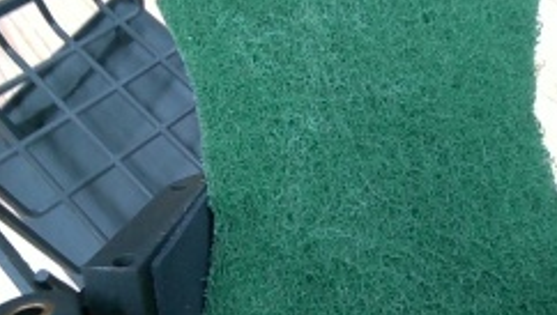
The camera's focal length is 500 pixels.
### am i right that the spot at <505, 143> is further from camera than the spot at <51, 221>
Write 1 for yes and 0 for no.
0

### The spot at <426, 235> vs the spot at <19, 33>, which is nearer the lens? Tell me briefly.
Pretty sure it's the spot at <426, 235>.

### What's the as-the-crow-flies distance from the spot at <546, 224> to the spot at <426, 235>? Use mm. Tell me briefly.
It's about 21 mm.

